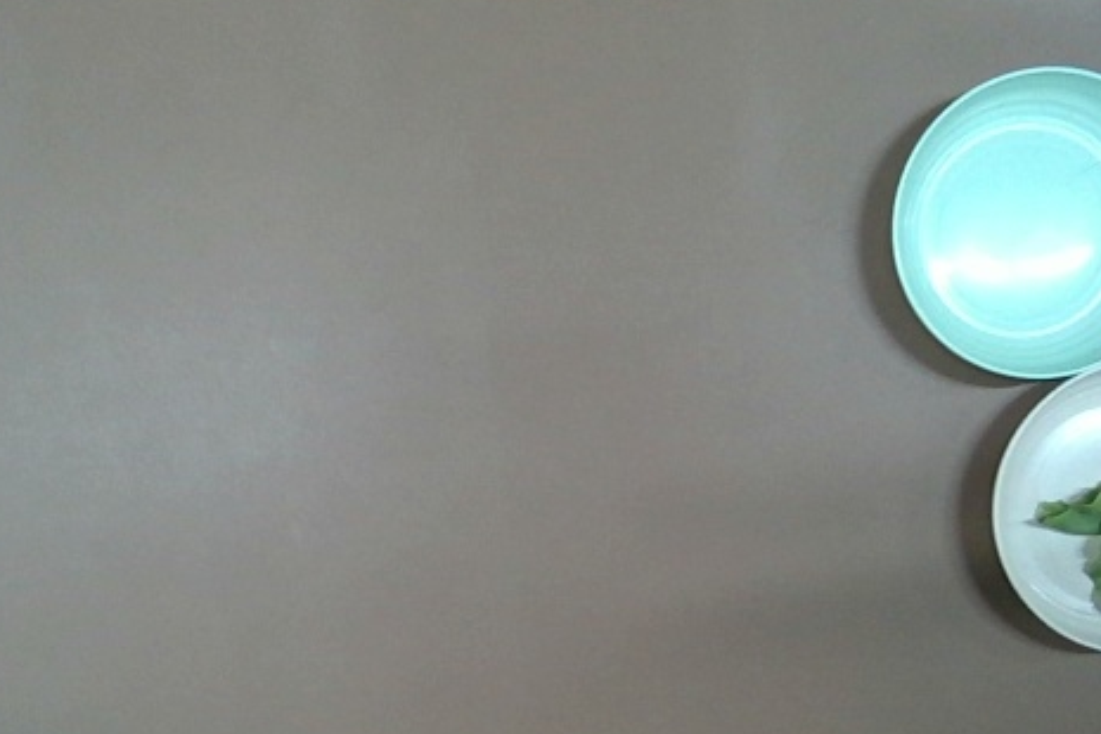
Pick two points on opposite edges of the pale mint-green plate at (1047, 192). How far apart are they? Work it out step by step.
Physical span ≈ 20.0 cm
Edges: (1045, 67), (1045, 377)
Span in pixels = 377 - 67 = 310 px
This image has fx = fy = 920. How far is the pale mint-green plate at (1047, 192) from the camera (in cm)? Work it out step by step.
Depth = focal length * physical span / span in pixels = 920 * 20.0 / 310 = 59.4 cm
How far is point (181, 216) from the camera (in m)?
0.620
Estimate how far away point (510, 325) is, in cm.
62.4
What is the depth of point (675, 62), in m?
0.609
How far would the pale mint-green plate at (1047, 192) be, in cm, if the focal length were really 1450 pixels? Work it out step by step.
Depth = focal length * physical span / span in pixels = 1450 * 20.0 / 310 = 93.5 cm
